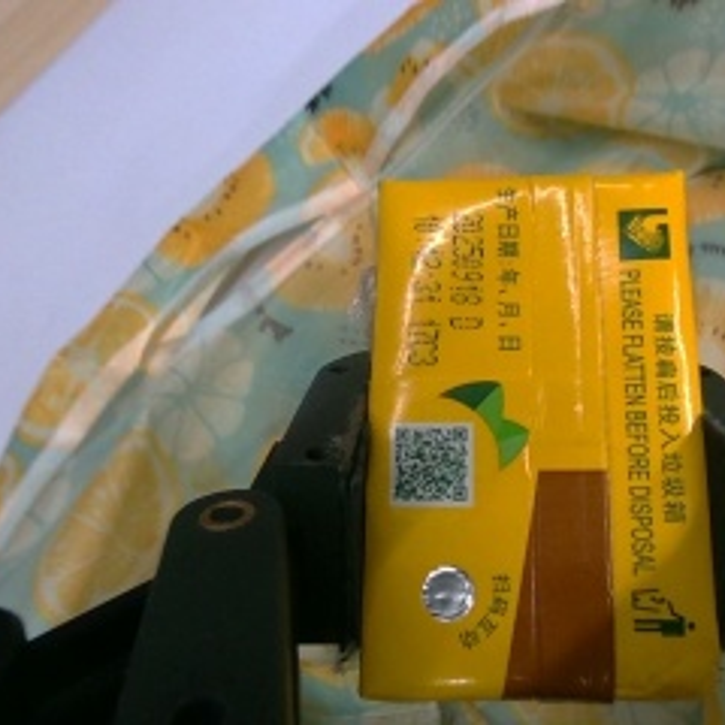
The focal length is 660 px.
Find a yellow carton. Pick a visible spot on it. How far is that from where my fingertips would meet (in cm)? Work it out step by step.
Where the fingertips would meet: pixel (515, 400), depth ~ 11.2 cm
Yellow carton: pixel (539, 596), depth ~ 7.9 cm
Ahead = object depth - fingertip depth = 7.9 - 11.2 = -3.3 cm
Right of the fingertips ~ 0.0 cm
Down from the fingertips ~ 2.2 cm
Straight-line distance = sqrt(ahead**2 + right**2 + down**2) = sqrt((-3.3)**2 + 0.0**2 + 2.2**2) = 4.0 cm
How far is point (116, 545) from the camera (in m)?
0.167
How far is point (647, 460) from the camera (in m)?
0.082
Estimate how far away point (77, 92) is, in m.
0.266
